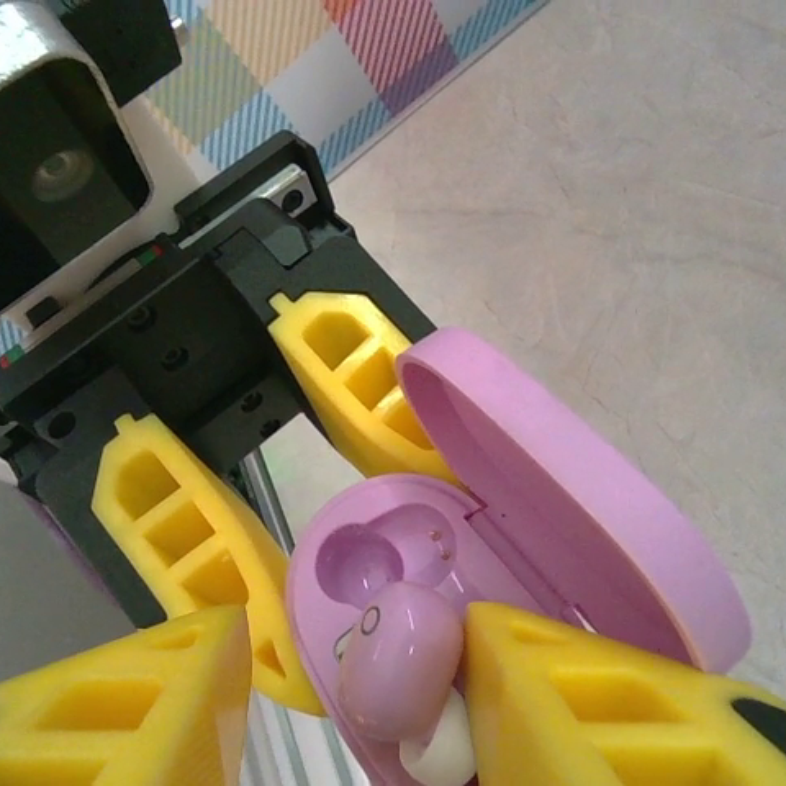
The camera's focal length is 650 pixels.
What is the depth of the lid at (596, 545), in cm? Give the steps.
Actual size ≈ 5.1 cm
Endpoints: (404, 354), (722, 671)
Size in pixels = √((722 - 404)² + (671 - 354)²) = 449 px
Distance = focal length · actual size / size in pixels = 650 · 5.1 / 449 = 7.4 cm
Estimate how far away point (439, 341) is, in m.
0.084
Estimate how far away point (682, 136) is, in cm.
44.4
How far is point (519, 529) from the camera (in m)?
0.104
